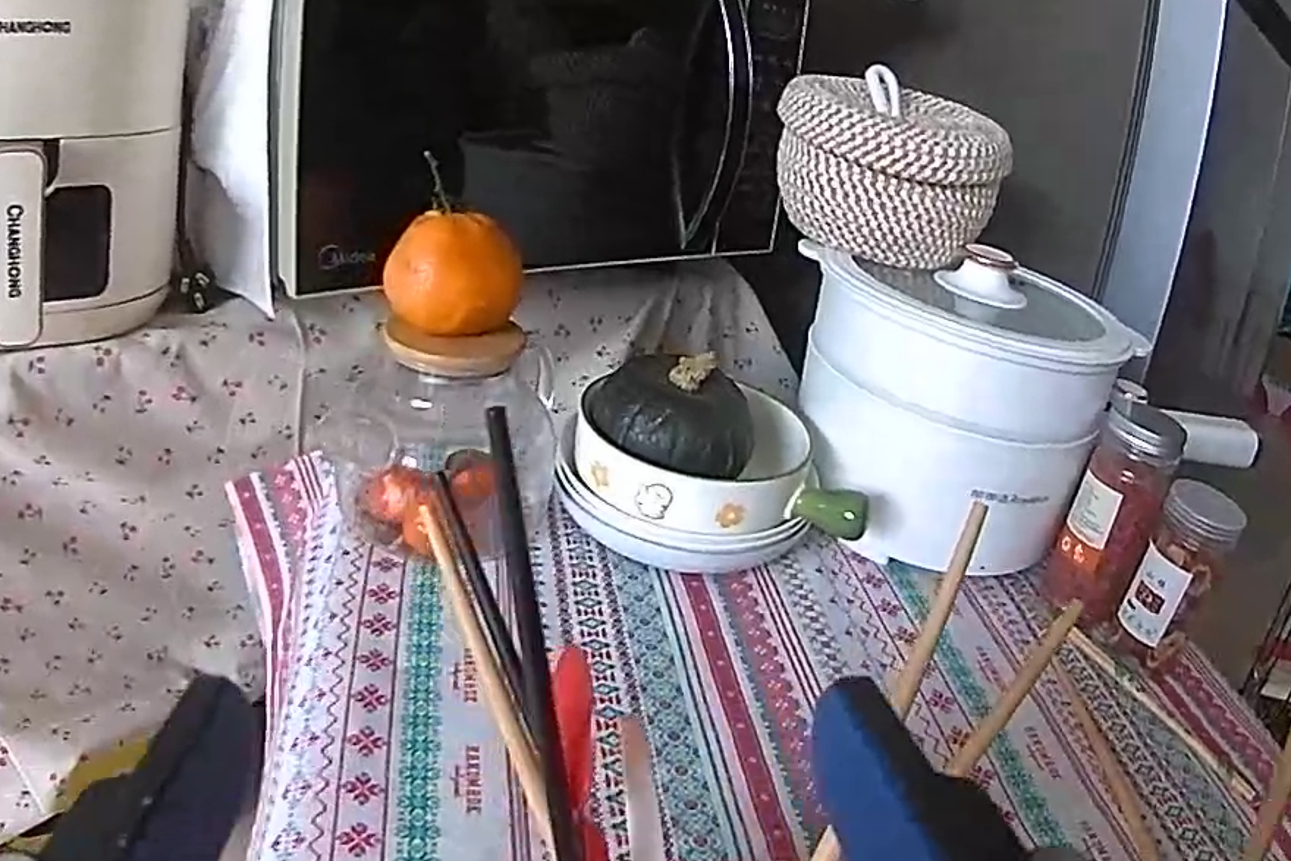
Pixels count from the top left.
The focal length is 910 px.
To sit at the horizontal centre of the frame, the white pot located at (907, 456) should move left.
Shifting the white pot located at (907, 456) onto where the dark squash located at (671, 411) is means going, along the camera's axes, 15.4 cm to the left, 2.7 cm up and 0.8 cm back.
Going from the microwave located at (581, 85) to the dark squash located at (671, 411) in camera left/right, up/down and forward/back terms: 4.5 cm to the right, 24.1 cm down and 9.0 cm back.
